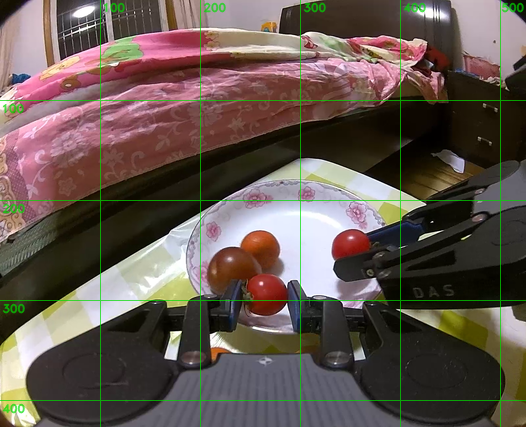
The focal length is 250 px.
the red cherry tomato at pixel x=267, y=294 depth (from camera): 140 millimetres
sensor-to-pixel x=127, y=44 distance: 257 millimetres
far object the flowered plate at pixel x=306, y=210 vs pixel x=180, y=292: the flowered plate at pixel x=306, y=210
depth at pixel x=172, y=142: 252 millimetres
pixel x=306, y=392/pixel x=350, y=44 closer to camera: pixel x=306, y=392
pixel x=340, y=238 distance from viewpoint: 177 millimetres
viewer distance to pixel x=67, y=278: 208 millimetres
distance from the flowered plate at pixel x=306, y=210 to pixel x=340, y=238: 99 millimetres
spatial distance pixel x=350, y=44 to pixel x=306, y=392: 875 millimetres
